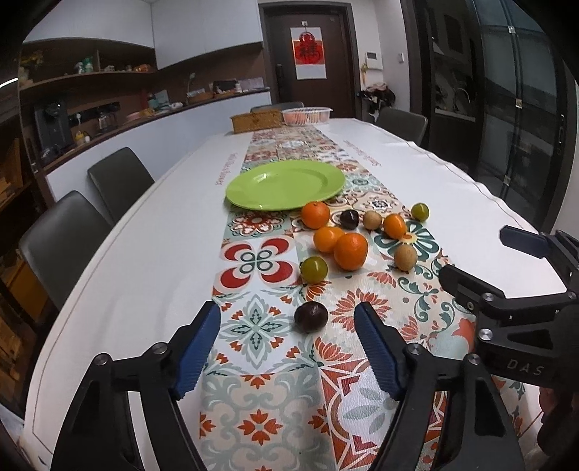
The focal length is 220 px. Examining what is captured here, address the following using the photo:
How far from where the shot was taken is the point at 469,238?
24.9 cm

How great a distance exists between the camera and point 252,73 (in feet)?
5.620

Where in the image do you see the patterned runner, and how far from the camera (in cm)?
(263,380), 15.4 cm

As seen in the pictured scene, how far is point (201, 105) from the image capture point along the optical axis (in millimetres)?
1645

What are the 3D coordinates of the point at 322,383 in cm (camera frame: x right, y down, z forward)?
(2.8, 10.6, 14.7)

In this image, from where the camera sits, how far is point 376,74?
5.686ft

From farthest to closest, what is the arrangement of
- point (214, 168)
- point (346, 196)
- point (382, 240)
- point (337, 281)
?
1. point (214, 168)
2. point (346, 196)
3. point (382, 240)
4. point (337, 281)

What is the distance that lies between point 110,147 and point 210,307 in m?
1.299

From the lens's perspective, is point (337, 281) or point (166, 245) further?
point (166, 245)

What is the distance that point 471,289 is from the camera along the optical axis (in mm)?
94

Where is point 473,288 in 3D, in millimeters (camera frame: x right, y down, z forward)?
(106, 24, 92)

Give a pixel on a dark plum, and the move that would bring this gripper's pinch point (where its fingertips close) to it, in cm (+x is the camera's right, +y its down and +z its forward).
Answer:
(311, 316), offset (2.0, 2.3, 4.6)

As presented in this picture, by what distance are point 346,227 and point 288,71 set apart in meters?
2.439

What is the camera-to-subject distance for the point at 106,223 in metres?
0.662

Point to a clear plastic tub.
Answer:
(307,115)

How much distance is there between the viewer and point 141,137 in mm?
1122

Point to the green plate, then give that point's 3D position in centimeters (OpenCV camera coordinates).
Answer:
(253, 188), at (-6.5, -11.0, 41.7)

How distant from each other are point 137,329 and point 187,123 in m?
2.119

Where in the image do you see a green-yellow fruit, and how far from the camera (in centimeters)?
(313, 269), 21.7 centimeters

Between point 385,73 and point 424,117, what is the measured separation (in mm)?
1835

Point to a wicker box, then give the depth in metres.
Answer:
[256,121], 0.992 metres

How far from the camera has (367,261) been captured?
243mm

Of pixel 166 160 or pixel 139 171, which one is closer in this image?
pixel 139 171
